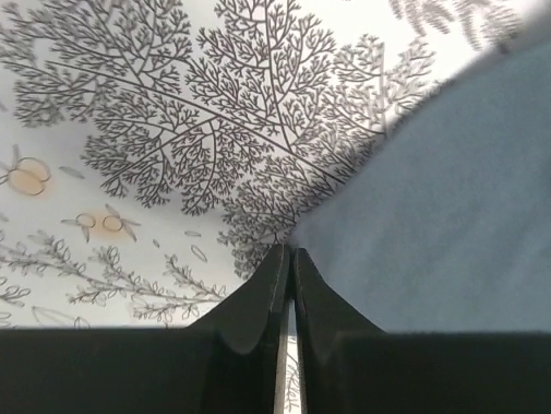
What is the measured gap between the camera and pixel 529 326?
0.196 metres

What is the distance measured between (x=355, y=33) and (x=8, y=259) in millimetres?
146

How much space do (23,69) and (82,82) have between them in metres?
0.016

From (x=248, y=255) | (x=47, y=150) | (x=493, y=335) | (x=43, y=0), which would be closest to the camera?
(x=493, y=335)

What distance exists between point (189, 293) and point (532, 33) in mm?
153

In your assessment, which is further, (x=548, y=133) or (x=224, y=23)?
(x=548, y=133)

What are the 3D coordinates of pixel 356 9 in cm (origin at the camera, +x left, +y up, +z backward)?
(-2.3, 5.6, -11.9)

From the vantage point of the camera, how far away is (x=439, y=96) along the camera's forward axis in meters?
0.135

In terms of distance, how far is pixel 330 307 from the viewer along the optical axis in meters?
0.090

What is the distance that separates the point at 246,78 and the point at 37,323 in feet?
0.447

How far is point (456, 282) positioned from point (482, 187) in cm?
4.6

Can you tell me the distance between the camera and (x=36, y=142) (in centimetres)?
13.6

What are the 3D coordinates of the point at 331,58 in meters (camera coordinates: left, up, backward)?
(-0.017, 0.044, -0.127)

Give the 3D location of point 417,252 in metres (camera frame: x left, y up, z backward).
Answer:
(-0.056, -0.018, -0.165)

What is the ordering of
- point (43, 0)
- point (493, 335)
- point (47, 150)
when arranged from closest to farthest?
point (493, 335) → point (43, 0) → point (47, 150)

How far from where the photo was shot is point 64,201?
0.488 feet

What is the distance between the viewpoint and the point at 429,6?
0.393 ft

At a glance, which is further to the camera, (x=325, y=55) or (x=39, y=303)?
(x=39, y=303)

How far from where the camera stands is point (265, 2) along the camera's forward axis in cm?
11.7

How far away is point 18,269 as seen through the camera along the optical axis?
0.164m

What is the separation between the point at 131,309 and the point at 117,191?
58 millimetres

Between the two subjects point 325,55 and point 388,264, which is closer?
point 325,55

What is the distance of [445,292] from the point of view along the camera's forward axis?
179 mm
